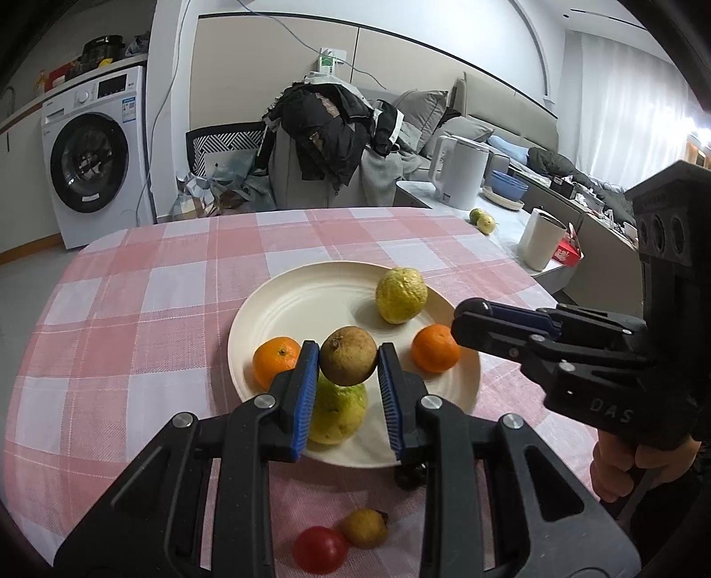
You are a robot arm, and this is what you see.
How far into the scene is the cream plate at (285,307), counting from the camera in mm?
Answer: 236
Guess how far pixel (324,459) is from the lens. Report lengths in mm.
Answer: 125
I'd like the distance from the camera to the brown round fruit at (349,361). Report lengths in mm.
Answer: 110
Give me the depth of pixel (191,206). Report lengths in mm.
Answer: 1049
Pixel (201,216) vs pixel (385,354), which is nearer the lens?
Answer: pixel (385,354)
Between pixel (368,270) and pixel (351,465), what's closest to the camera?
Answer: pixel (351,465)
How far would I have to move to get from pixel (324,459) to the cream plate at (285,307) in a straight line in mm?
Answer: 140
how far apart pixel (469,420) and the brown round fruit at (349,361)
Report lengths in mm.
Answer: 55
